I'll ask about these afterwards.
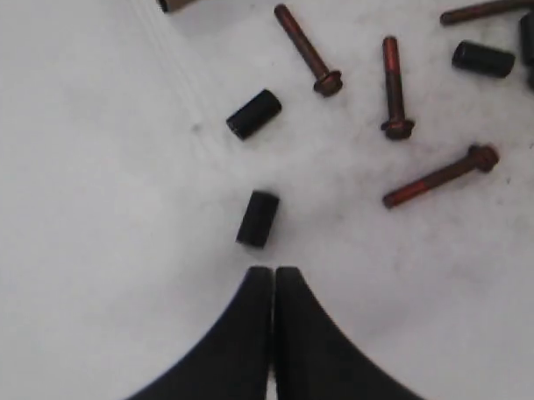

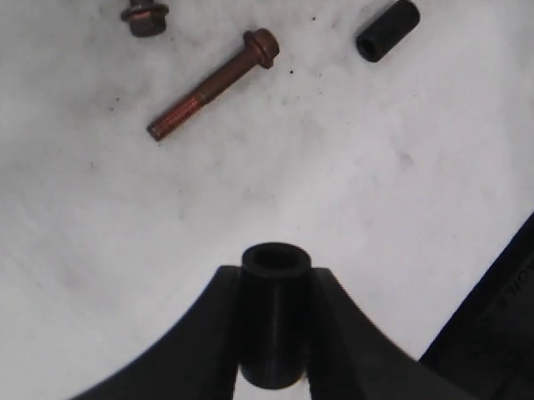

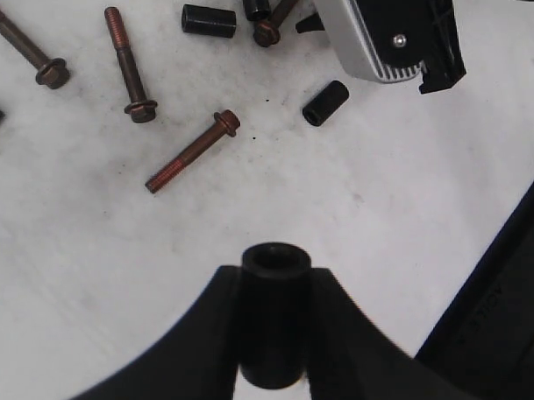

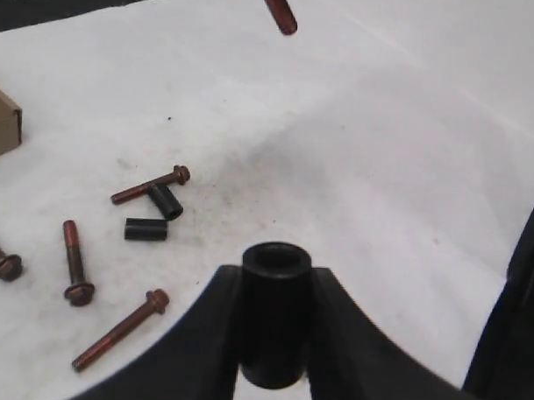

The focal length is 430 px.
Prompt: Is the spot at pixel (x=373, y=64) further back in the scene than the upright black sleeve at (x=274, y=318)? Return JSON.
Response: {"value": true}

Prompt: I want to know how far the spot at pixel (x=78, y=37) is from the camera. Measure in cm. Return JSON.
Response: {"value_cm": 52.2}

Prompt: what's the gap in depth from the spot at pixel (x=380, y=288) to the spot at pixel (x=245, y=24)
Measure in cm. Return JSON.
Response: {"value_cm": 25.4}

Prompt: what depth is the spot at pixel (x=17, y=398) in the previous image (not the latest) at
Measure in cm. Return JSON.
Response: {"value_cm": 25.0}

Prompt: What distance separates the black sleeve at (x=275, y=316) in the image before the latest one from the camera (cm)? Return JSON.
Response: {"value_cm": 10.4}

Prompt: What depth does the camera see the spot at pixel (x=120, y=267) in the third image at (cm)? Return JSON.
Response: {"value_cm": 27.0}

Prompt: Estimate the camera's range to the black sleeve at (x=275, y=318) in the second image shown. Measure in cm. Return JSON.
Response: {"value_cm": 10.4}

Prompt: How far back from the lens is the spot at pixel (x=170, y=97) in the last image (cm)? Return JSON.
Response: {"value_cm": 50.1}

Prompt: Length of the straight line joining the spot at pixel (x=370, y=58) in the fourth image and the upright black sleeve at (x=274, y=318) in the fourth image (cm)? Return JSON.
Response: {"value_cm": 68.2}

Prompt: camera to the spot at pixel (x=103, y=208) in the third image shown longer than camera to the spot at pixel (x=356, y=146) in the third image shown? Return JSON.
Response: {"value": false}

